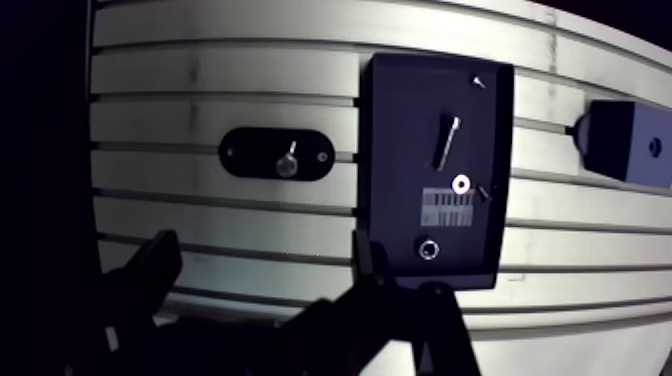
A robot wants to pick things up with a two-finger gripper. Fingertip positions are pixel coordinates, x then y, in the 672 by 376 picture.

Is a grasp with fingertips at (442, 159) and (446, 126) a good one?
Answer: No

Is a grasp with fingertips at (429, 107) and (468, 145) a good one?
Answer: Yes

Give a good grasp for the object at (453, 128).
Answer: [[429, 138], [459, 148]]

